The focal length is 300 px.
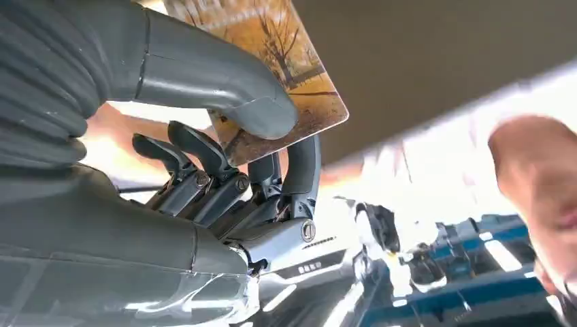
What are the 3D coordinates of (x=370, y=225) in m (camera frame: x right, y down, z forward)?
(0.536, 0.391, 1.938)

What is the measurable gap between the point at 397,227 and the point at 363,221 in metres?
0.219

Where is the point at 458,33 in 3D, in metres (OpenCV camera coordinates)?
(0.113, -0.088, 0.194)

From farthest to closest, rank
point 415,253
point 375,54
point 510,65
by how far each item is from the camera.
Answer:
point 415,253 > point 375,54 > point 510,65

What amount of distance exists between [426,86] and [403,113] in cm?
2.3

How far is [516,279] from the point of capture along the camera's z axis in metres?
3.468

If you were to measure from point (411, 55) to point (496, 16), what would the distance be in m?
0.053

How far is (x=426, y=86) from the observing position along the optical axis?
19.3 cm

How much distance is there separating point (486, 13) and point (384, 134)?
3.95 inches

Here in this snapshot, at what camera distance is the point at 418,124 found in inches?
7.37

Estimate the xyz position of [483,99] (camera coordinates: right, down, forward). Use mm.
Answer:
(113, -38, 170)

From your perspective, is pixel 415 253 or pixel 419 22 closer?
pixel 419 22

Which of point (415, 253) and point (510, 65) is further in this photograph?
point (415, 253)

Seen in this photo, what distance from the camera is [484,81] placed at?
0.173 meters

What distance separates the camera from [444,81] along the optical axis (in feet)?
0.614

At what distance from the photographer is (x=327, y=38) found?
26.6 cm

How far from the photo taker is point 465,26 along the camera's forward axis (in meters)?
0.193

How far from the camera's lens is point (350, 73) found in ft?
0.775

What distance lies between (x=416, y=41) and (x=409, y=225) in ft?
6.103

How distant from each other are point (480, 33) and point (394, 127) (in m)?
0.079

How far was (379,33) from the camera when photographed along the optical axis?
0.766 feet

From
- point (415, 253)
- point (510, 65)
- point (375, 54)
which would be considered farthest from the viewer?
point (415, 253)
